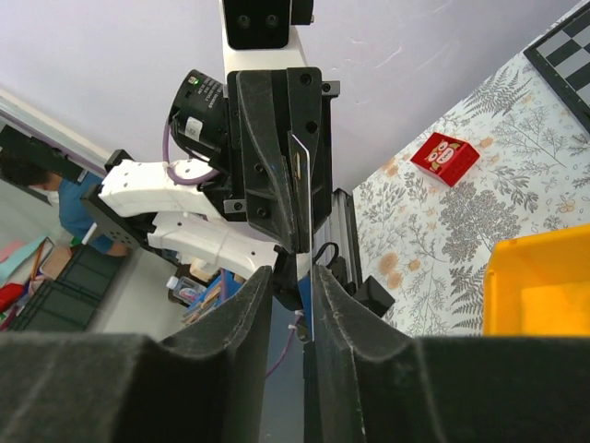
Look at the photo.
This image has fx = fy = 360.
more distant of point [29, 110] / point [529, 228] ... Point [29, 110].
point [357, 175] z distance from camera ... 82.5 centimetres.
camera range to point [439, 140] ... 60.9 centimetres.
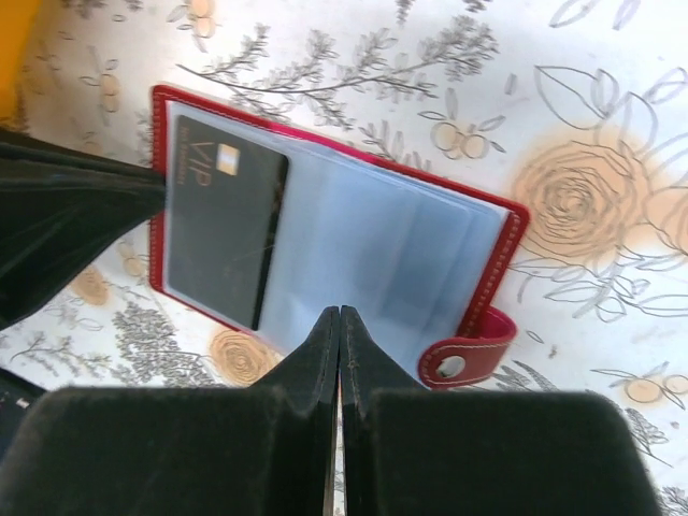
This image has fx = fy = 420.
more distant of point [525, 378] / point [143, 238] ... Point [143, 238].
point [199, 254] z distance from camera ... 19.5 centimetres.
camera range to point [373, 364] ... 9.2 centimetres.
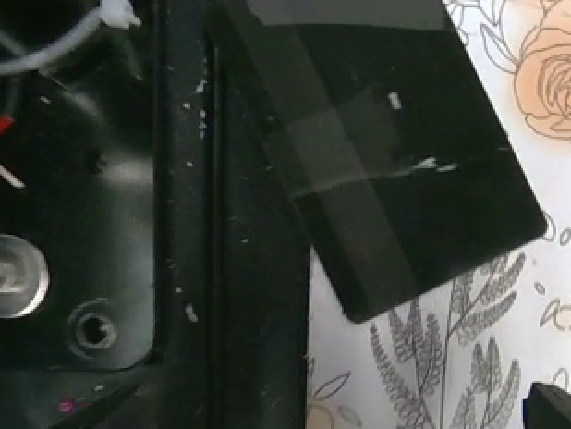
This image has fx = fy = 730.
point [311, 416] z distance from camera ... 17.3 centimetres.
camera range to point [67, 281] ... 17.7 centimetres.
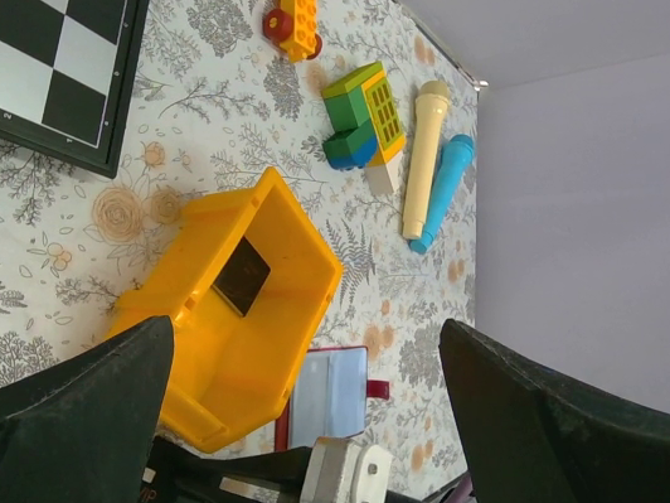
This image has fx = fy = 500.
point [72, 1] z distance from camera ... 29.8 centimetres.
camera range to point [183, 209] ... 38.5 centimetres.
